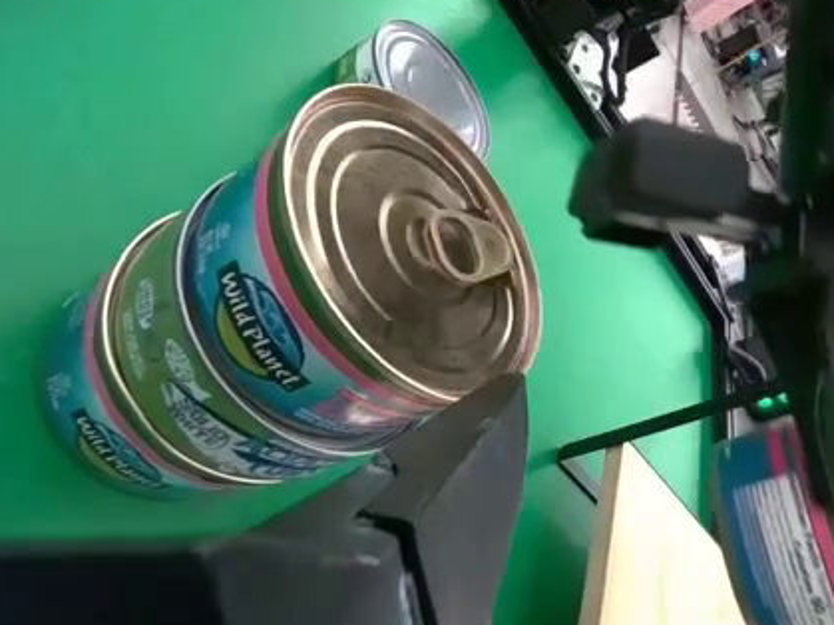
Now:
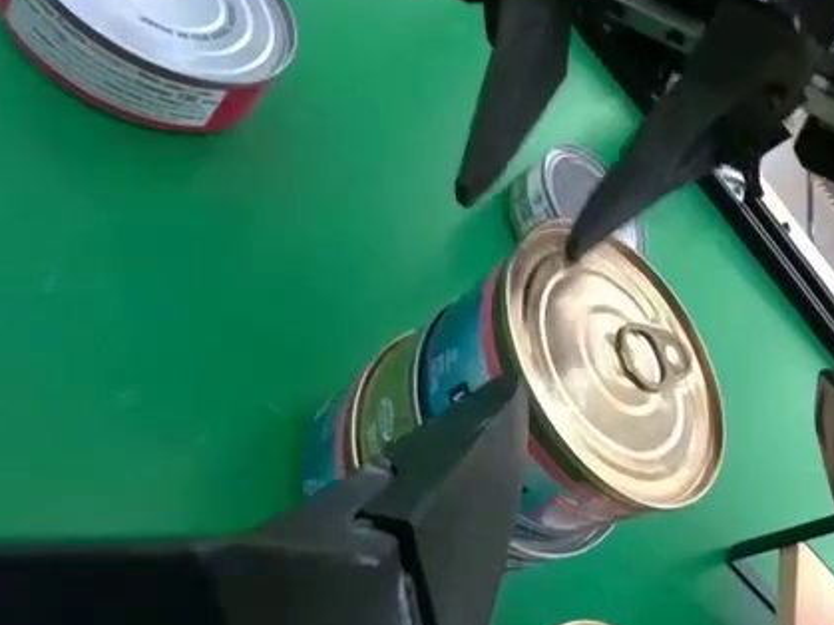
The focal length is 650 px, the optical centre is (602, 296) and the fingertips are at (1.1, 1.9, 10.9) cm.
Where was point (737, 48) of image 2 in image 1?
out of view
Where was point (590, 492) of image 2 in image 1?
[389, 390]
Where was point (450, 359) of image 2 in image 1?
[221, 235]
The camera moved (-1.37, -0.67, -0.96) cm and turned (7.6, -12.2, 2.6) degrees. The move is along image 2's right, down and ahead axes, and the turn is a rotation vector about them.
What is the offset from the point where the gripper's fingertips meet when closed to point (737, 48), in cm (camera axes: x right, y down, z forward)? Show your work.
Same point in image 1: out of view, so can't triangulate
Depth by eye ≈ 16.8 cm
Right of the camera = (x - centre x) × depth / focal length = (737 - 602) × 16.8 / 650 = 3.5 cm
Down from the camera = (y - centre y) × depth / focal length = (48 - 296) × 16.8 / 650 = -6.4 cm
From the fingertips = (right, down, depth) - fingertips = (3.5, -6.4, 16.8) - (1.1, 1.9, 10.9) = (2.4, -8.3, 5.9) cm
Between the fingers? no
